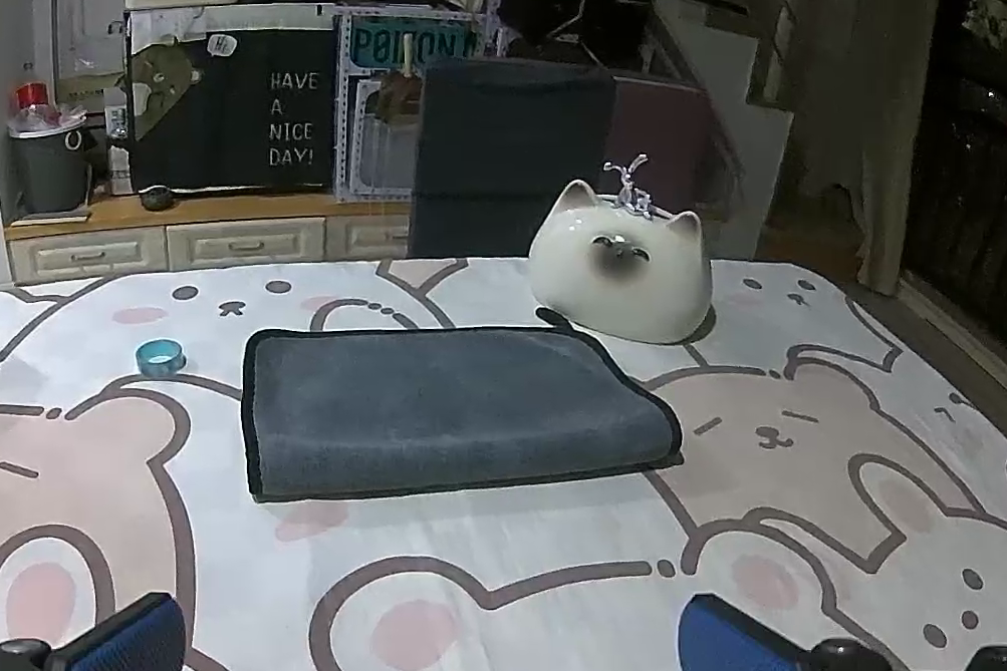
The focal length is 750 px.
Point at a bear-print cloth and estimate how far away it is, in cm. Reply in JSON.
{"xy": [31, 498], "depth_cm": 43.9}
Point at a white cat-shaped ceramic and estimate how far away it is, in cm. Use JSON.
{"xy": [620, 276], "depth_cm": 63.7}
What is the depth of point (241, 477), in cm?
47.8
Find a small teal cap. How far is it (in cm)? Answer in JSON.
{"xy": [162, 357], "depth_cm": 56.5}
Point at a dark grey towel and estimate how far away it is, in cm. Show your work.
Location: (448, 410)
Edge pixels: (241, 418), (662, 399)
Span in pixels = sqrt((662 - 241)^2 + (418 - 399)^2) = 421 px
Real span ≈ 30.1 cm
Depth = focal length * real span / span in pixels = 750 * 30.1 / 421 = 53.6 cm
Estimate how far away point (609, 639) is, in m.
0.401
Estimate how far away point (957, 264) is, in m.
2.494
